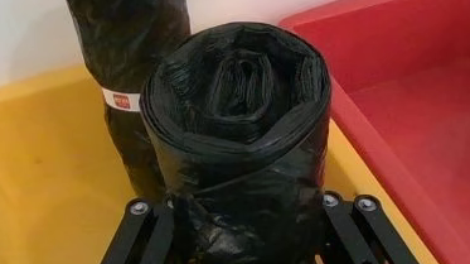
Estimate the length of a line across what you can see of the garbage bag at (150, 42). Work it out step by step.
Actual size ≈ 4.6 cm
Endpoints: (86, 64), (190, 29)
Size in pixels = √((190 − 86)² + (64 − 29)²) = 110 px
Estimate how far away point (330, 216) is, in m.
0.145
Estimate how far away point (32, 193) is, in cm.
29.6
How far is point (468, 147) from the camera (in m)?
0.299
